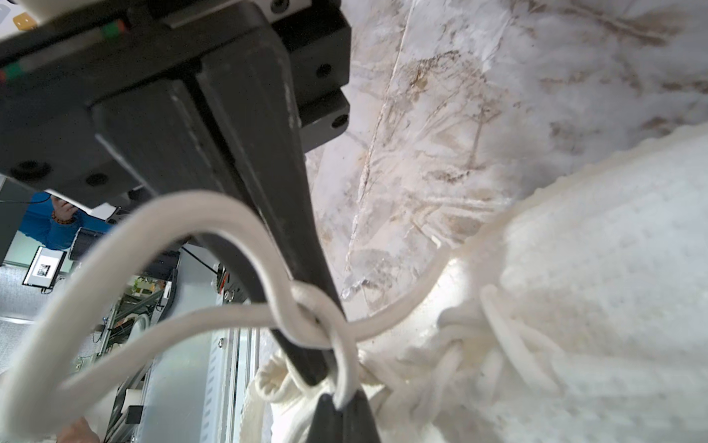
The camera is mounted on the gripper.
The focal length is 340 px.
**Question:** Of the two, the spot at pixel (415, 218) and the spot at pixel (382, 153), which one is farther back?
**Answer:** the spot at pixel (382, 153)

**Question:** Of the two, the spot at pixel (449, 136) and the spot at pixel (627, 88), which one is farther back?
**Answer:** the spot at pixel (449, 136)

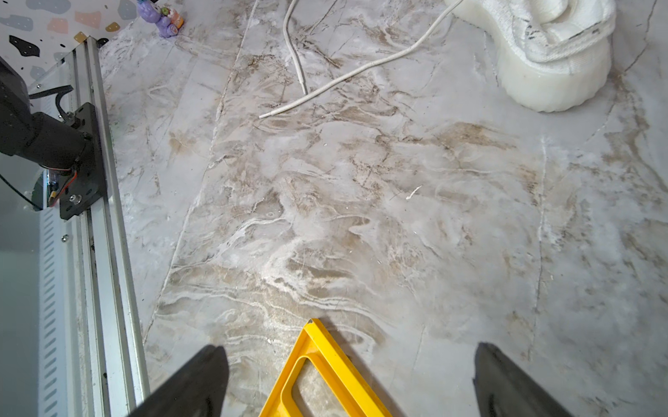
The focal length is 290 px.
**Question:** Of the two, the spot at pixel (352, 87) and the spot at pixel (655, 239), which one is farther back?
**Answer:** the spot at pixel (352, 87)

**Question:** Of the two, the spot at pixel (445, 110) and the spot at pixel (15, 394), which one is farther back?
**Answer:** the spot at pixel (15, 394)

